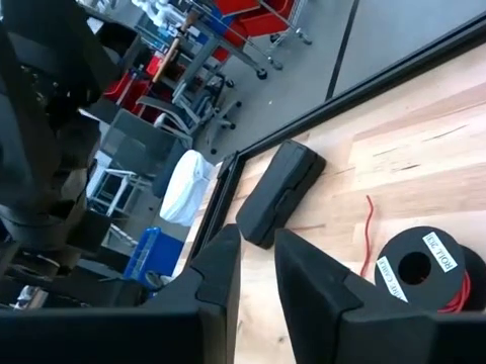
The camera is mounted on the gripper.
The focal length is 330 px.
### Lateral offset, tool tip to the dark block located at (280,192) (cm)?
Something like 6.0 cm right.

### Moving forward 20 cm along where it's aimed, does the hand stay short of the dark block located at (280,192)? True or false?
true

